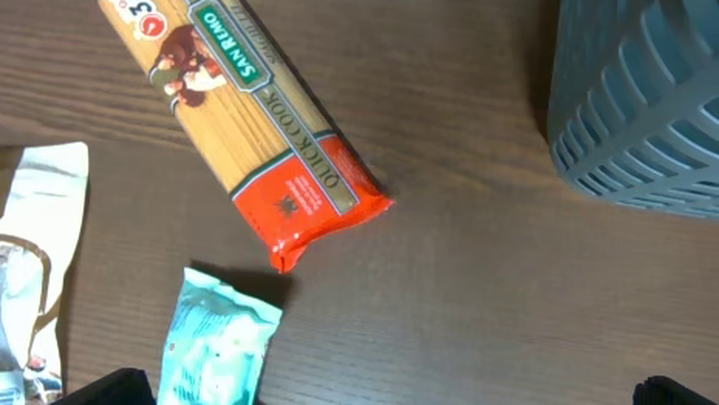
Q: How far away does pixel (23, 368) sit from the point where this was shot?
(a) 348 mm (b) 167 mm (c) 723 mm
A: a
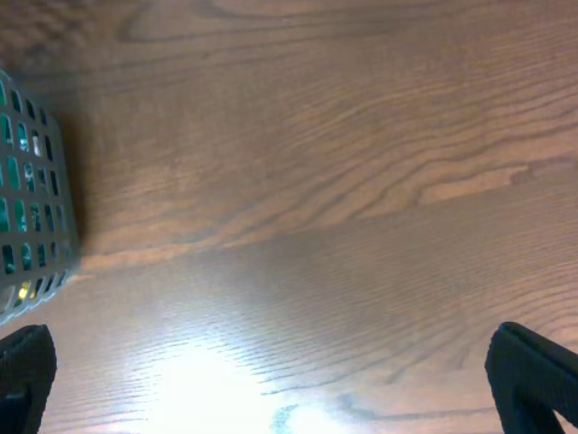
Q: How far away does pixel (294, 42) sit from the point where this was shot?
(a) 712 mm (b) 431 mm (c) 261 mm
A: b
